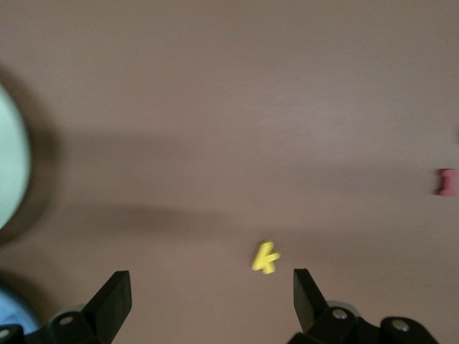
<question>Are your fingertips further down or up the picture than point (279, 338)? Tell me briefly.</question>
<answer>The fingertips are further up in the picture.</answer>
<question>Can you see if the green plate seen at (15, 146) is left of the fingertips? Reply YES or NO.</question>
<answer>YES.</answer>
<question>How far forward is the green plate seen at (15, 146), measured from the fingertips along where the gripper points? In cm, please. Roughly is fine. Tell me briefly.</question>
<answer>11 centimeters in the pointing direction.</answer>
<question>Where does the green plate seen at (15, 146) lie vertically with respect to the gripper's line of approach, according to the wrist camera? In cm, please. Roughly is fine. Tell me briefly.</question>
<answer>Should be 7 centimeters up.</answer>
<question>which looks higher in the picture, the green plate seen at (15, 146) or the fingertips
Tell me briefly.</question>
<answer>In the picture, the green plate seen at (15, 146) appears higher than the fingertips.</answer>
